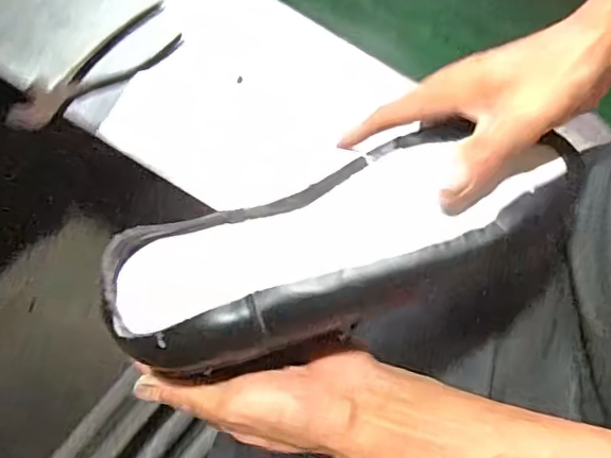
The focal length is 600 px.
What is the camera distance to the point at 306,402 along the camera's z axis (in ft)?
1.163

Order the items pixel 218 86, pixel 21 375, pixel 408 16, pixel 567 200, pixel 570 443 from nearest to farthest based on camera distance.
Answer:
pixel 570 443
pixel 567 200
pixel 218 86
pixel 408 16
pixel 21 375

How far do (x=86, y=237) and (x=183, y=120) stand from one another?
0.857 metres

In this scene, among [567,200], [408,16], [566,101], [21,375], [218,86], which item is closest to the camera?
[566,101]

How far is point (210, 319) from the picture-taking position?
32.4 centimetres

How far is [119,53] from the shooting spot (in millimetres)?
656

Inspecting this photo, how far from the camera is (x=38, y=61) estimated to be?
2.215 ft

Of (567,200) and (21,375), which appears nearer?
(567,200)

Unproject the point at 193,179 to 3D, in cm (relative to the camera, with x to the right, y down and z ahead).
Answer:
(-11.2, -5.2, 61.8)

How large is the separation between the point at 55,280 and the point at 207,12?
882mm

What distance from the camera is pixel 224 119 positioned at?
619mm

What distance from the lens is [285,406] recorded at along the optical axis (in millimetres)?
353

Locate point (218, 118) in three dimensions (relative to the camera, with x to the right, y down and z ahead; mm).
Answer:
(-88, -115, 619)

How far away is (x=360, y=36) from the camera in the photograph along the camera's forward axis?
68.5 cm

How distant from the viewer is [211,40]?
639 millimetres

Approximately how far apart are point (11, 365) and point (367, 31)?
990 mm

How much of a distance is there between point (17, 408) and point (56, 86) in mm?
788

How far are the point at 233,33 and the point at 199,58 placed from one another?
46 mm

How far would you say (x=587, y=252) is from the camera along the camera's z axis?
1.383 feet

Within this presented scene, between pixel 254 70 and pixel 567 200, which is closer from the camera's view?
pixel 567 200

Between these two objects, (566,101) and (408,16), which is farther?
(408,16)

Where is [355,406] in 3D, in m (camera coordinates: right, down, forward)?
(0.030, 0.101, 0.353)

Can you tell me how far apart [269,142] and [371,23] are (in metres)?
0.202
